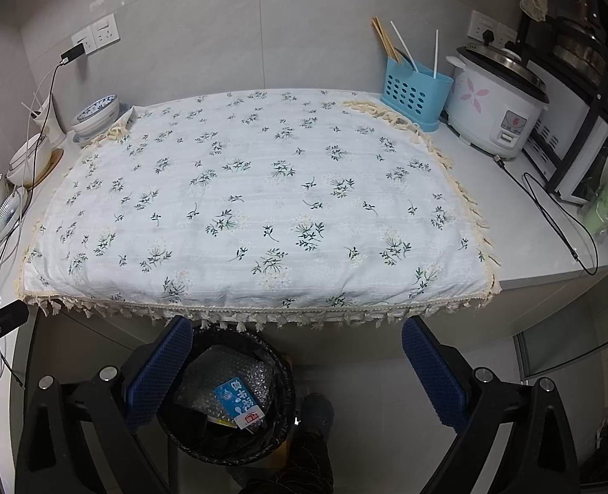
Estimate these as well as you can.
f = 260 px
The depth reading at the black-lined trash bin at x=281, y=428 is 39.5 cm.
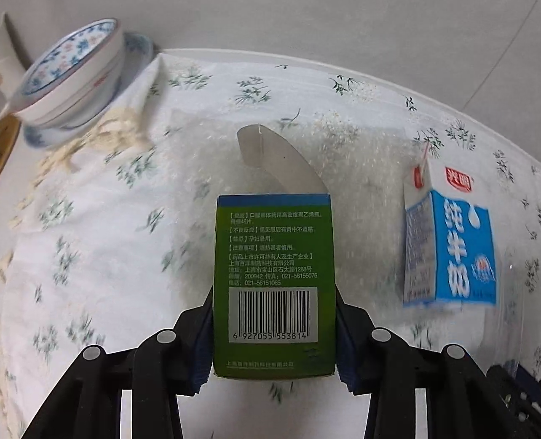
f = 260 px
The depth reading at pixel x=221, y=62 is 25.4 cm.
